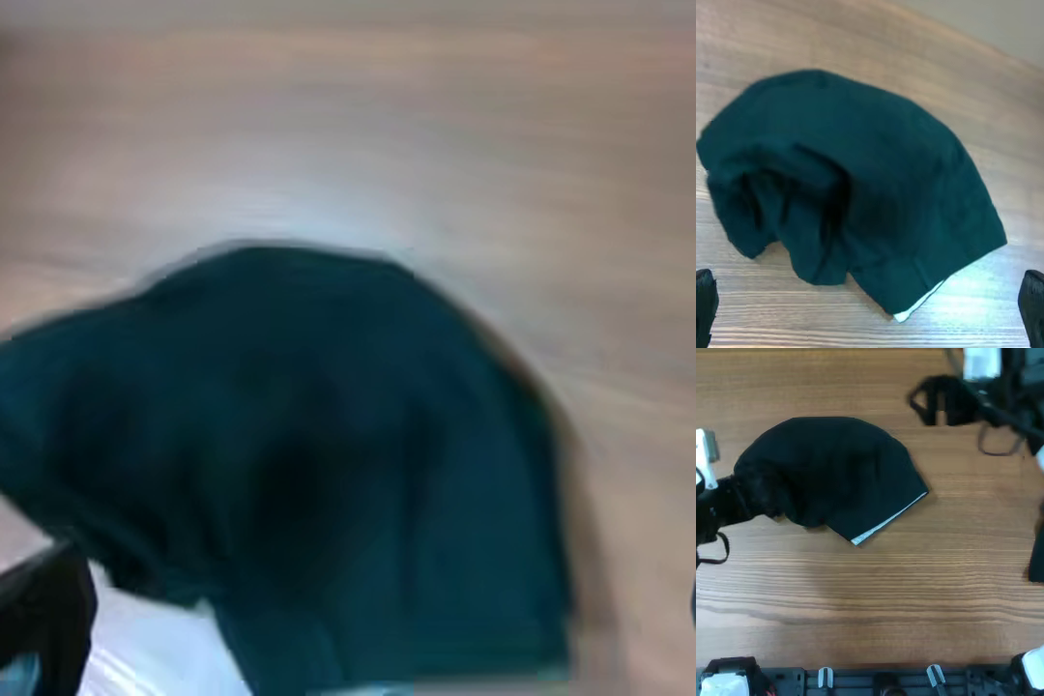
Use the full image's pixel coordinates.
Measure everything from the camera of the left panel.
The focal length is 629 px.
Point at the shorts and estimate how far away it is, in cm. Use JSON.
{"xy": [279, 455], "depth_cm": 38.0}
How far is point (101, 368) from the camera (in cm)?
37.3
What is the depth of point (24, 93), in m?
0.679
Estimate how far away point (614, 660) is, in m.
0.328
